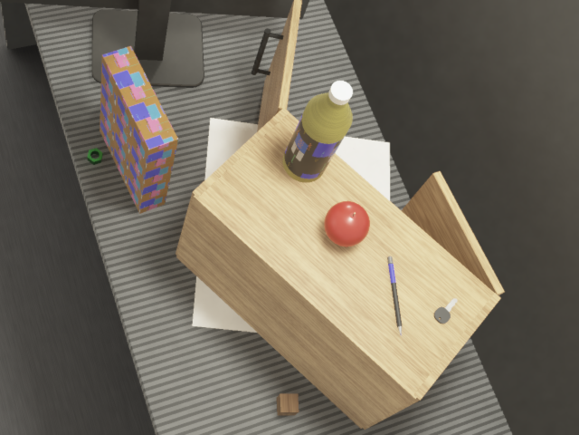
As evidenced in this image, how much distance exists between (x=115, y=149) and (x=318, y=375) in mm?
544

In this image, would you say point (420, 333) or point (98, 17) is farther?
point (98, 17)

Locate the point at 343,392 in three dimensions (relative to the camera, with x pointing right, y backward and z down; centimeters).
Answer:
(9.0, -144.5, 29.4)

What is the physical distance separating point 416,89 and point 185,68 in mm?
618

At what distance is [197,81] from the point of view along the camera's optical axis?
1.694 m

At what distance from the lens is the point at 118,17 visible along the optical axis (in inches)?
67.35

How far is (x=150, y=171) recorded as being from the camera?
141.8cm

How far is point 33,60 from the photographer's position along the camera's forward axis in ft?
7.858

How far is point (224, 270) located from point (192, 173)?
270 mm

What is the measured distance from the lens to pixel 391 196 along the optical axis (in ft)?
5.575

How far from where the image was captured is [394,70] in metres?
2.127

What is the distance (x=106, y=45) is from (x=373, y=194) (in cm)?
65.4

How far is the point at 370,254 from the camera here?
4.373 ft

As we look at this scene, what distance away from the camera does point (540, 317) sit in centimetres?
181.0

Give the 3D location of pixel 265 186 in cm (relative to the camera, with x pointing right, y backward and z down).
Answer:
(-3.7, -133.9, -4.9)

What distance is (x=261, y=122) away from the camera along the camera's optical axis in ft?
5.379

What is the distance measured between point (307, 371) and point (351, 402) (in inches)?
3.79

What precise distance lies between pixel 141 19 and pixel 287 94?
34.6cm

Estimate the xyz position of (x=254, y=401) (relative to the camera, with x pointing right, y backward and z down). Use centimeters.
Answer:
(-6.0, -148.6, 31.7)
